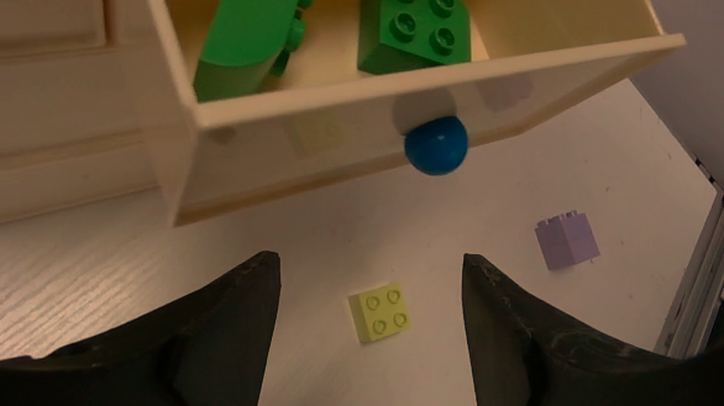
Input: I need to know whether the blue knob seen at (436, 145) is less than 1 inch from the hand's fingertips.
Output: no
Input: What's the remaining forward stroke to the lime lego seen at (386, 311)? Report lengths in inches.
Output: Roughly 2.7 inches.
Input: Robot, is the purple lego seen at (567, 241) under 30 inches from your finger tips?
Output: yes
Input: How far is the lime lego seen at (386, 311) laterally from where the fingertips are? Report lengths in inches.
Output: Looks like 0.2 inches right.
